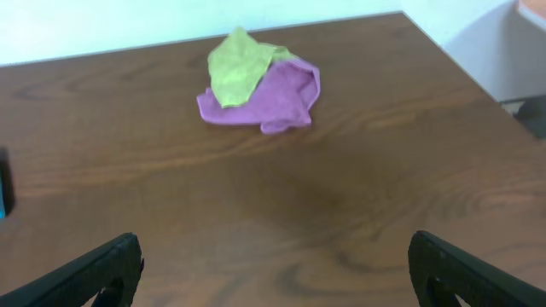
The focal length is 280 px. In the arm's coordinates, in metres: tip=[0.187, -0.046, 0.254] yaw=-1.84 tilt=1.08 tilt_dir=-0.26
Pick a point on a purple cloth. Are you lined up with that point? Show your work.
Purple cloth: pixel (287, 92)
Spot straight below the gripper: below the image
Offset right in the image ≈ 0.022 m
Offset up in the image ≈ 0.319 m
Image right, in the arm's axes = (cos(yaw), sin(yaw)) = (cos(-1.84), sin(-1.84)) = (-0.266, -0.964)
Image up, in the arm's axes = (-sin(yaw), cos(yaw)) = (0.964, -0.266)
Move = offset right × image right + offset up × image up = 0.022 × (-0.266, -0.964) + 0.319 × (0.964, -0.266) = (0.302, -0.106) m
New position = tip + move = (0.187, -0.046) + (0.302, -0.106) = (0.489, -0.152) m
Length of the move = √(0.302² + (-0.106)²) = 0.320 m
Lined up (within 0.02 m)? 0.320 ≥ 0.02, so no
